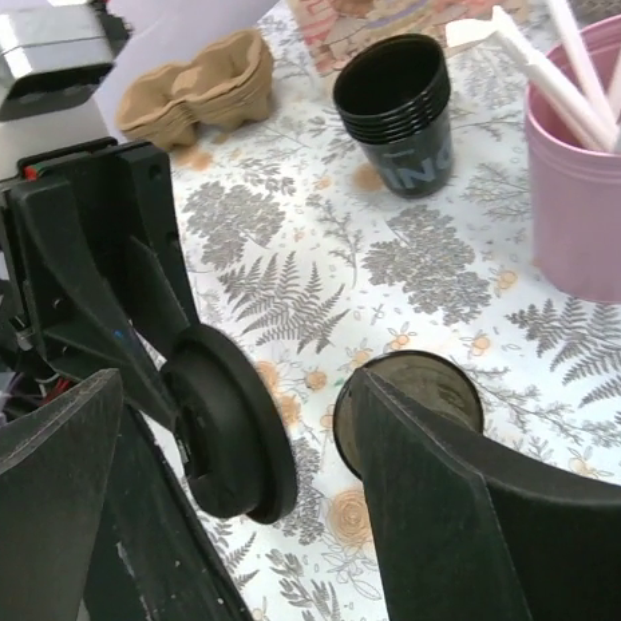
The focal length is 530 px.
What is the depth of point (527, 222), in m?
0.431
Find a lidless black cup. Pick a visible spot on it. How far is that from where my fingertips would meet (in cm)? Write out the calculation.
Where the fingertips would meet: pixel (235, 381), depth ≈ 14.9 cm
Lidless black cup: pixel (392, 90), depth ≈ 45.0 cm
Ahead = object depth − fingertip depth = 45.0 − 14.9 = 30.1 cm
Right of the fingertips ≈ 13.3 cm
Down from the fingertips ≈ -21.1 cm
Total distance = √(ahead² + right² + down²) = √(30.1² + 13.3² + (-21.1)²) = 39.1 cm
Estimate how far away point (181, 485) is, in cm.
47.3
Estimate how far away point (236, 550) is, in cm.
42.3
